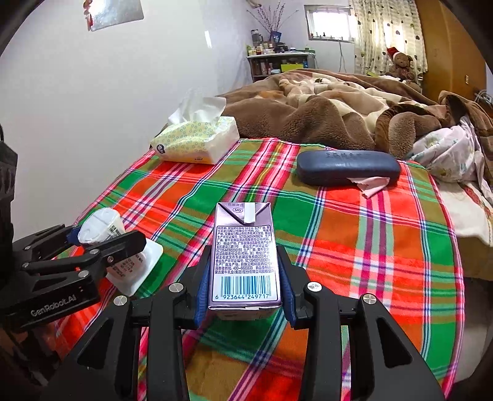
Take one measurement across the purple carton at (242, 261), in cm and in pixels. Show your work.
Physical span ~ 3.6 cm
Edges: (211, 261), (277, 261)
Span in the image = 277 - 211 = 66 px
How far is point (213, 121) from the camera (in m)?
0.286
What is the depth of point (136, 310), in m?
0.065
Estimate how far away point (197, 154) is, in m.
0.284
